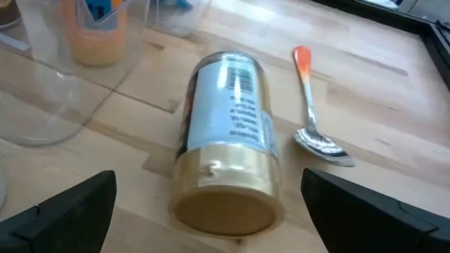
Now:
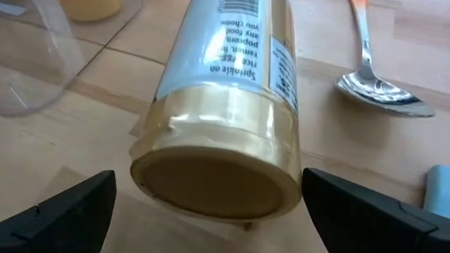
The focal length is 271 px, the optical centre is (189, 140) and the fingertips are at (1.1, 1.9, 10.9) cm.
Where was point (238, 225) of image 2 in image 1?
[233, 241]
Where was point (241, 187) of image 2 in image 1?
[246, 212]
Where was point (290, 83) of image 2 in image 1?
[274, 141]
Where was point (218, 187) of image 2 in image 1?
[230, 212]
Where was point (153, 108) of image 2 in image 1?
[187, 156]
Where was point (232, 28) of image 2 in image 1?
[239, 103]
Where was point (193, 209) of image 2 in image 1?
[204, 230]
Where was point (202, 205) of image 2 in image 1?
[213, 225]
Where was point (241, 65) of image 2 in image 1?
[249, 131]
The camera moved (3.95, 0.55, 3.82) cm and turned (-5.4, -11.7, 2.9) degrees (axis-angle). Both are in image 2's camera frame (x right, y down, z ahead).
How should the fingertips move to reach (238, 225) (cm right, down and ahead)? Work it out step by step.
Same point in image 1: (233, 241)
Lens distortion: small
With the camera's turn undone = (233, 241) rotated by (5.4, 11.7, -2.9) degrees = (295, 214)
Shift in x = 295 − 238 = 57 px
Pixels from centre = 295 − 189 = 106 px
Depth = (focal length × move right − pixels from centre × move ahead) / shift = (271 × 3.95 − 106 × 3.82) / 57 = (1070.45 − 404.92) / 57 = 665.53 / 57 = 11.7 cm
Right of the camera = (x − centre x) × depth / focal length = (238 − 189) × 11.7 / 271 = 2.1 cm
Down from the camera = (y − centre y) × depth / focal length = (225 − 140) × 11.7 / 271 = 3.7 cm
From the fingertips = (right, down, depth) − fingertips = (2.1, 3.7, 11.7) − (1.1, 1.9, 10.9) = (1.0, 1.8, 0.8) cm
Between the fingers? no
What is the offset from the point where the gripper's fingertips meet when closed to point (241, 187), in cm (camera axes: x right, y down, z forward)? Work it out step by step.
Same point in image 1: (246, 212)
Lens distortion: small
With the camera's turn undone = (246, 212) rotated by (5.4, 11.7, -2.9) degrees = (309, 185)
Shift in x = 309 − 241 = 68 px
Pixels from centre = 309 − 189 = 120 px
Depth = (focal length × move right − pixels from centre × move ahead) / shift = (271 × 3.95 − 120 × 3.82) / 68 = (1070.45 − 458.4) / 68 = 612.05 / 68 = 9.0 cm
Right of the camera = (x − centre x) × depth / focal length = (241 − 189) × 9.0 / 271 = 1.7 cm
Down from the camera = (y − centre y) × depth / focal length = (187 − 140) × 9.0 / 271 = 1.6 cm
From the fingertips = (right, down, depth) − fingertips = (1.7, 1.6, 9.0) − (1.1, 1.9, 10.9) = (0.6, -0.3, -1.9) cm
Between the fingers? yes
